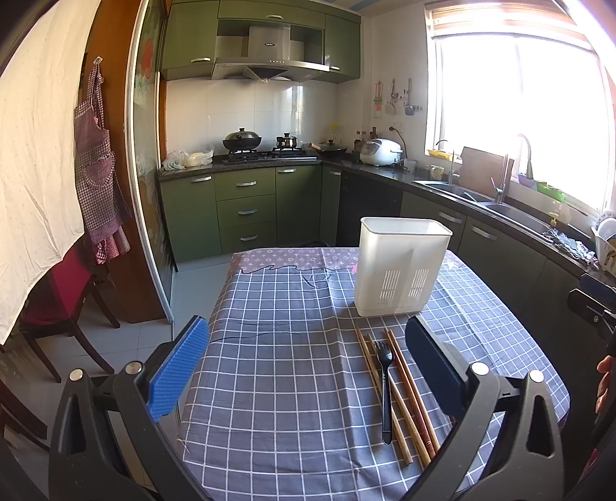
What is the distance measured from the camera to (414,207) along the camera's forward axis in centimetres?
111.0

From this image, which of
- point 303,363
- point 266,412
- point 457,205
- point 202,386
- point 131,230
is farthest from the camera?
point 131,230

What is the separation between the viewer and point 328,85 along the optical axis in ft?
6.776

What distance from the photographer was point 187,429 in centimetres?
19.5

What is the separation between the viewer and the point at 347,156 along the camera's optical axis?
204.7 centimetres

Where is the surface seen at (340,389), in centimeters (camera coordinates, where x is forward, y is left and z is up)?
(26.4, -4.4, -17.5)

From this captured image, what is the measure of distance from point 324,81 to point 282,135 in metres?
0.780

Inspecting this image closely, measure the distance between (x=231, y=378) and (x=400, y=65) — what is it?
224.7 cm

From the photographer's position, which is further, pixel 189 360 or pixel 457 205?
pixel 457 205

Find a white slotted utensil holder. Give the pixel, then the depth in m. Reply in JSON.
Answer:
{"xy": [400, 265], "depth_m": 0.339}

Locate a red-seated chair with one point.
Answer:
(65,292)

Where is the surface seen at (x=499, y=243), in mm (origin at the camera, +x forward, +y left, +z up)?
(701, -756, 36)

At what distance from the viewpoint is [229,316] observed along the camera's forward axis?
0.382 meters

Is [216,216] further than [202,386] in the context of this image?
Yes

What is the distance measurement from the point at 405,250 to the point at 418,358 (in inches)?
10.24

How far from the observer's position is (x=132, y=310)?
116.3cm

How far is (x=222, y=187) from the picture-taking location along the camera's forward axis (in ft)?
5.279

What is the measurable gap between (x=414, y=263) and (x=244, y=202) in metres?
1.587

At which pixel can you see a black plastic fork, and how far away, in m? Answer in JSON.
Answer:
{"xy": [385, 389], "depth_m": 0.258}

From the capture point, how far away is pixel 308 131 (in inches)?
86.86
